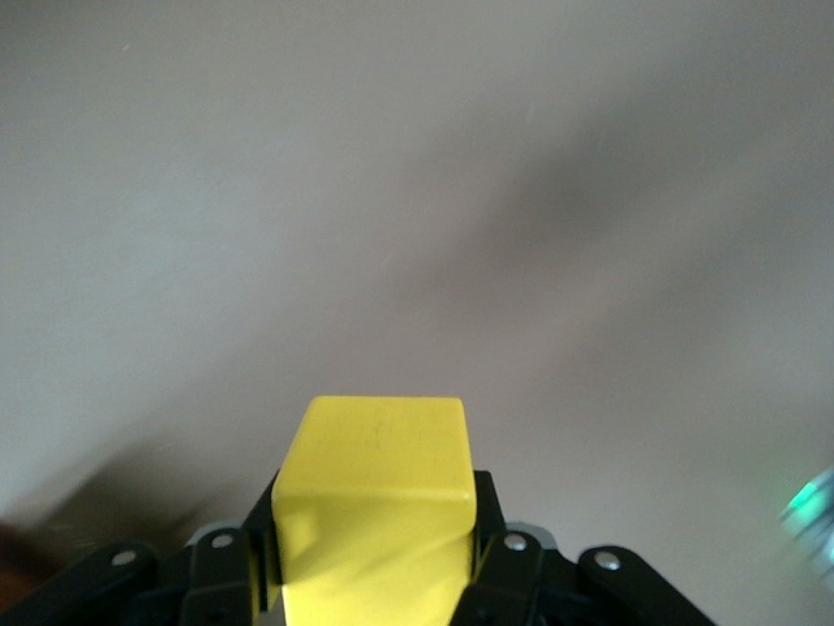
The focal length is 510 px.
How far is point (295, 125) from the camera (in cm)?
40.6
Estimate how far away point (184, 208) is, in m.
0.416
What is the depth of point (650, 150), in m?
0.438
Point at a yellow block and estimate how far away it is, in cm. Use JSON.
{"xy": [374, 488], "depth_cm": 12.2}
